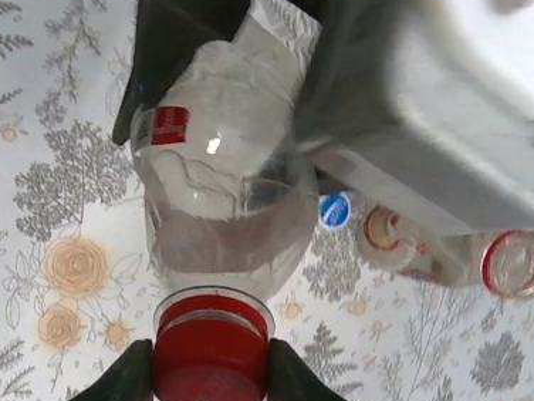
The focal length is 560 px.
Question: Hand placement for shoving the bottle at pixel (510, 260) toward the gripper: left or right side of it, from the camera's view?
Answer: Right.

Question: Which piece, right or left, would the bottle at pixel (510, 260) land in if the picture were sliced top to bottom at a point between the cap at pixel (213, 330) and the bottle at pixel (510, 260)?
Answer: Right.

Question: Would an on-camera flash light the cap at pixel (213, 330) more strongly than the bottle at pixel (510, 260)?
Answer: Yes.

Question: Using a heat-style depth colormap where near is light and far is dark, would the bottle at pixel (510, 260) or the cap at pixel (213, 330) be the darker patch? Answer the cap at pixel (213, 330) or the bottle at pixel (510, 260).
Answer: The bottle.

